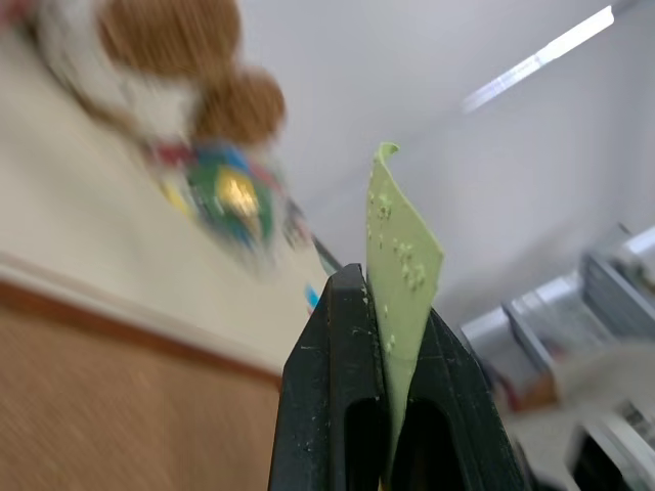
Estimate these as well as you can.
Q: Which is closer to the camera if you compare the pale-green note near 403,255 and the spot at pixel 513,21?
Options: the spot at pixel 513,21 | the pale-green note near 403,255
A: the pale-green note near 403,255
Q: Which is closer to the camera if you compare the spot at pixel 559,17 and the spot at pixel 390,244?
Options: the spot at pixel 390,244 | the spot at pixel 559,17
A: the spot at pixel 390,244
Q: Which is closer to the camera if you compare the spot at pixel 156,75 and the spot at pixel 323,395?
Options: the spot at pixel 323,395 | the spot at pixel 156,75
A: the spot at pixel 323,395
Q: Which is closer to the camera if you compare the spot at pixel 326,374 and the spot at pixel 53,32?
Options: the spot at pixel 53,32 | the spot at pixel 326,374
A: the spot at pixel 326,374
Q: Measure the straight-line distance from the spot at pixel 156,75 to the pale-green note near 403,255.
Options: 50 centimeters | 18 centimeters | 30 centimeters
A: 30 centimeters
